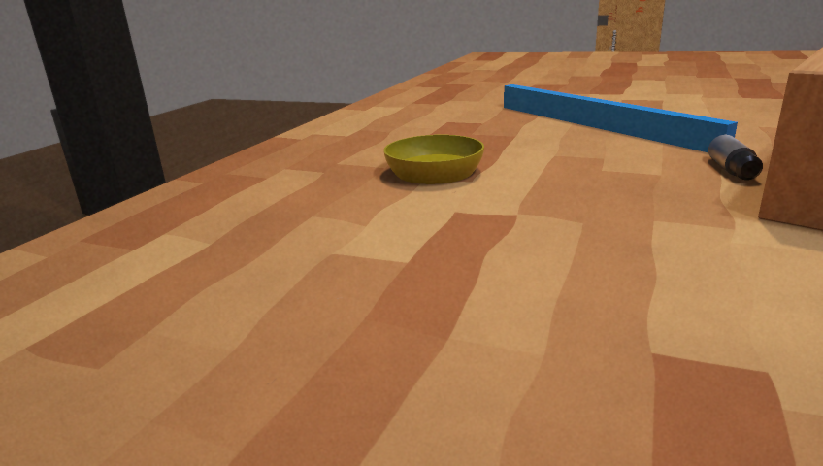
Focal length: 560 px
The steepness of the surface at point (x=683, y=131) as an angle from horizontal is 90°.
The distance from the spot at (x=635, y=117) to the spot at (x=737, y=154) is 106 millimeters.
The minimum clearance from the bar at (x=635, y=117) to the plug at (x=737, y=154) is 5 millimeters.
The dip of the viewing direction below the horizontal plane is 24°.
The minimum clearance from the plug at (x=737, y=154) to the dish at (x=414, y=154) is 143 millimeters.
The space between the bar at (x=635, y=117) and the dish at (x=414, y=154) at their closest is 132 millimeters.
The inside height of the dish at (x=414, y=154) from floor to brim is 13 millimeters.
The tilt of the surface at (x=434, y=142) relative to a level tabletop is 75°.
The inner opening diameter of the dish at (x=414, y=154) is 63 millimeters.
